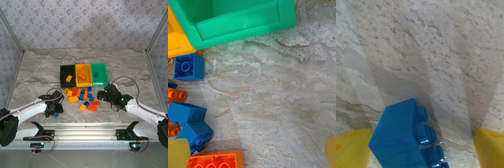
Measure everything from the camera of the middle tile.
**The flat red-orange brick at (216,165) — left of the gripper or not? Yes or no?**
yes

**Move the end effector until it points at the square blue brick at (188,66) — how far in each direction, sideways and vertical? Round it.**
I'd say 9 cm left and 2 cm up.

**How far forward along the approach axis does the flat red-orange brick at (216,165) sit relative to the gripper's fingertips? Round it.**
The flat red-orange brick at (216,165) is 4 cm ahead.

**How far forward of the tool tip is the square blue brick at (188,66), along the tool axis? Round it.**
11 cm forward.

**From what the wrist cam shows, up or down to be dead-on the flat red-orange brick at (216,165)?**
It has to go down to point at the flat red-orange brick at (216,165).

